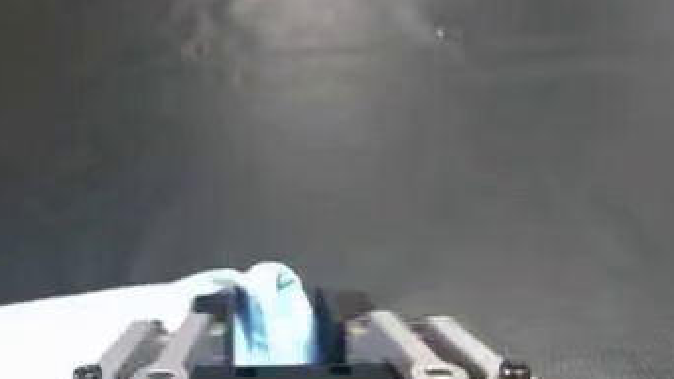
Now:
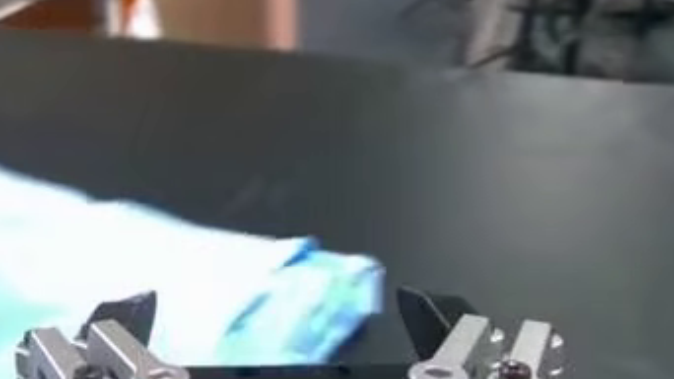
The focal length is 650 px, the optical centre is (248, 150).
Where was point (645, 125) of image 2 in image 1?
[234, 13]
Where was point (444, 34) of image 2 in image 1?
out of view
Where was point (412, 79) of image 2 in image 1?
out of view
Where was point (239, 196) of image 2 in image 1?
out of view
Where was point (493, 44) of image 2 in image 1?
out of view
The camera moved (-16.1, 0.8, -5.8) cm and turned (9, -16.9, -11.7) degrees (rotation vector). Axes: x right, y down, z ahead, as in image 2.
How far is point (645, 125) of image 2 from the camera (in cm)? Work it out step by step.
Same point in image 1: (234, 13)
Lens distortion: small
With the camera's turn undone = (234, 13) rotated by (-9, 16.9, 11.7) degrees = (446, 133)
Shift in x = 446 - 645 = -199 px
Pixels from centre = 446 - 248 = 198 px
Depth = (focal length * move right - pixels from centre * move ahead) / shift = (650 * (-16.1) - 198 * (-5.8)) / (-199) = (-10465 - (-1148.4)) / (-199) = -9316.6 / (-199) = 46.8 cm
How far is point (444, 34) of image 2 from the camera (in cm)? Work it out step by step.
Same point in image 1: out of view, so can't triangulate
Estimated depth ~ 305.2 cm
